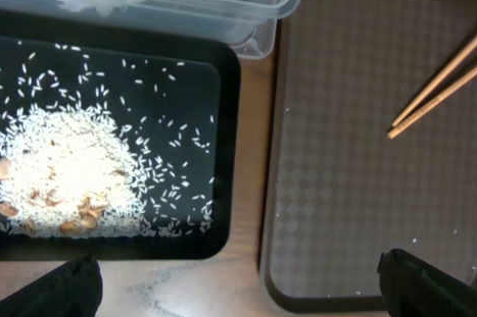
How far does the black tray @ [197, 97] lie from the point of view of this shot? 316 millimetres.
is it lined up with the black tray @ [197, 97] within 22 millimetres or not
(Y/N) N.
